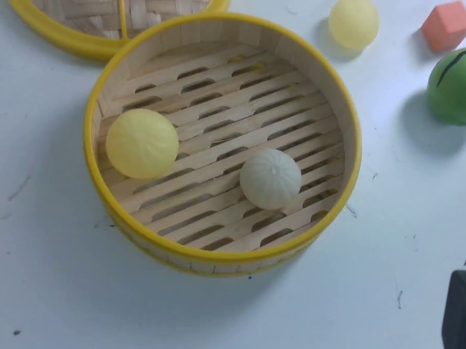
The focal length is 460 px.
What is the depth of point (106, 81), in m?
0.360
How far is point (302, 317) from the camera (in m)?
0.395
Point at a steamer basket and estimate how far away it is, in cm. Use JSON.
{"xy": [216, 256], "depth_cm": 33.0}
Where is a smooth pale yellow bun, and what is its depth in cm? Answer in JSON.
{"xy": [140, 144], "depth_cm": 35.1}
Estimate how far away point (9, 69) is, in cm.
40.8
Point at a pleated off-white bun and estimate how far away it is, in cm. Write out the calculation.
Position in the image: (270, 178)
Edges: (239, 179), (301, 179)
Apparent span = 301 - 239 = 62 px
Physical span ≈ 5.1 cm
Depth = focal length · physical span / apparent span = 460 · 5.1 / 62 = 37.8 cm
